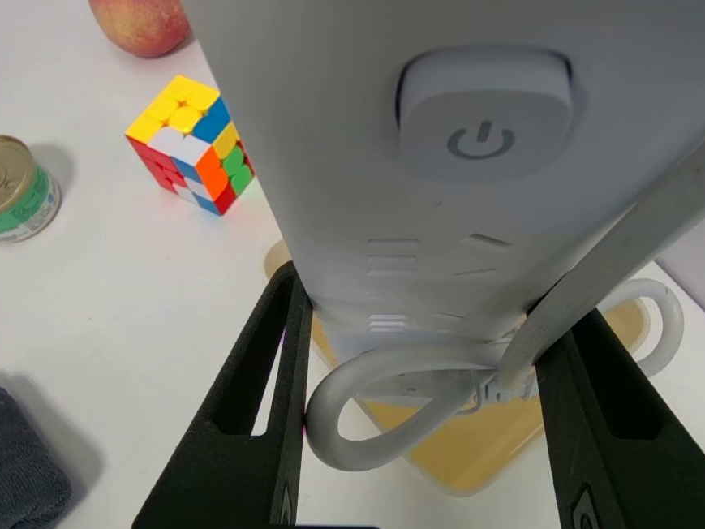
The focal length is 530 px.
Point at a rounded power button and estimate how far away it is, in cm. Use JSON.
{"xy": [483, 96], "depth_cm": 5.4}
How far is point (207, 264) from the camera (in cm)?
34.2
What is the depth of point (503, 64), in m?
0.053
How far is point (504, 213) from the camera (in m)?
0.077
